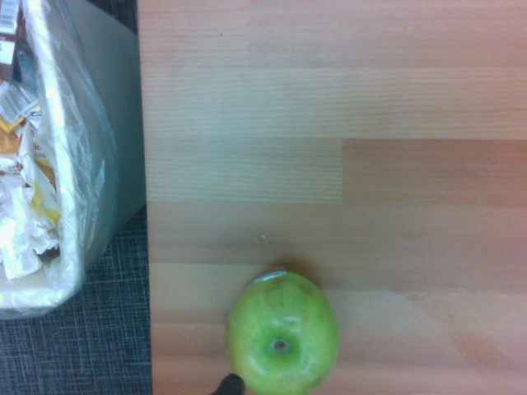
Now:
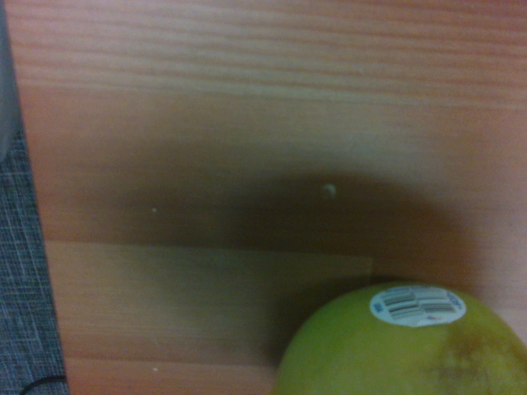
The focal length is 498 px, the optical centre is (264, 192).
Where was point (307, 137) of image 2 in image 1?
[248, 219]
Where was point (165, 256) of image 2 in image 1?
[197, 270]
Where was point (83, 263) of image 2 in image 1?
[165, 274]
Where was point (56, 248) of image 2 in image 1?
[155, 267]
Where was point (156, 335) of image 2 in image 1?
[192, 308]
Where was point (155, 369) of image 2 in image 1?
[191, 327]
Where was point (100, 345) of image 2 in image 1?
[169, 314]
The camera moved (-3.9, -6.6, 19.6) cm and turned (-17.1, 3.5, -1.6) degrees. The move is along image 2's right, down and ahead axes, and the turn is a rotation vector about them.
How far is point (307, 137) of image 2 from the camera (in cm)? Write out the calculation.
In image 1: (248, 219)
Lens distortion: small
Corrected for the turn = (248, 219) rotated by (17.1, -3.5, 1.6) degrees = (218, 67)
Disparity in x = 218 - 307 = -89 px
Pixels from centre = 218 - 264 = -46 px
Depth = (focal length * move right - pixels from centre * move ahead) / disparity = (498 * (-3.9) - (-46) * 19.6) / (-89) = (-1942.2 - (-901.6)) / (-89) = -1040.6 / (-89) = 11.7 cm
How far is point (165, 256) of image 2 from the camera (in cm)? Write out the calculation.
In image 1: (197, 270)
Lens distortion: small
Corrected for the turn = (197, 270) rotated by (17.1, -3.5, 1.6) degrees = (166, 118)
Disparity in y = 118 - 256 = -138 px
Pixels from centre = 118 - 192 = -74 px
Depth = (focal length * move down - pixels from centre * move ahead) / disparity = (498 * (-6.6) - (-74) * 19.6) / (-138) = (-3286.8 - (-1450.4)) / (-138) = -1836.4 / (-138) = 13.3 cm
